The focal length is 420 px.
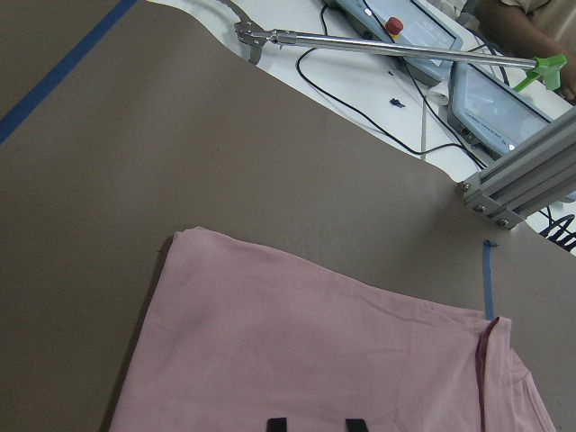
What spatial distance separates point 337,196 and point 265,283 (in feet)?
0.372

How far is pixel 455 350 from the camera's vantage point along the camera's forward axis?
335mm

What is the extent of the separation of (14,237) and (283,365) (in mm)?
172

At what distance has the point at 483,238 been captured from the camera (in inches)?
16.76

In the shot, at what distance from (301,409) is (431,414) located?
0.104 m

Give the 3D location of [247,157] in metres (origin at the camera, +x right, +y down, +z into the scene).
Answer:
(-0.033, -0.049, 0.334)

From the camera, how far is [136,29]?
34.5 centimetres

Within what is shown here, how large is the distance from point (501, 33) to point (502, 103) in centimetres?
46.1

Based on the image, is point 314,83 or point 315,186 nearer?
point 315,186

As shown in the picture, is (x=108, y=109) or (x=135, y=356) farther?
(x=108, y=109)

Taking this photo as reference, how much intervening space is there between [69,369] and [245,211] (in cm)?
14.9

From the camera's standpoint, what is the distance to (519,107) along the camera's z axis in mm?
835

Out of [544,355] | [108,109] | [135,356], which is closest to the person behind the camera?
[135,356]

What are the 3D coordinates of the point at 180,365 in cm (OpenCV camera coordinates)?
(-6.0, 8.2, 23.4)

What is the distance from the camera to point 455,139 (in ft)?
2.340

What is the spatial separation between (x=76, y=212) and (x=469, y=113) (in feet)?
2.184

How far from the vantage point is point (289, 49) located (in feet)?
2.034

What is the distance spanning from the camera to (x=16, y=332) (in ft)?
0.681

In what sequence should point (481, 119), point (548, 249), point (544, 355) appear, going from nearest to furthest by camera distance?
point (544, 355) → point (548, 249) → point (481, 119)

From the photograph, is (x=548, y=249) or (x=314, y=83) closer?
(x=548, y=249)

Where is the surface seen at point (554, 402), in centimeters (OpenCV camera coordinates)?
(23.1, 16.0, 36.0)

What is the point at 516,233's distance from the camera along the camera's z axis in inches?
18.07

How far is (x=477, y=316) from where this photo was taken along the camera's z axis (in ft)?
1.206
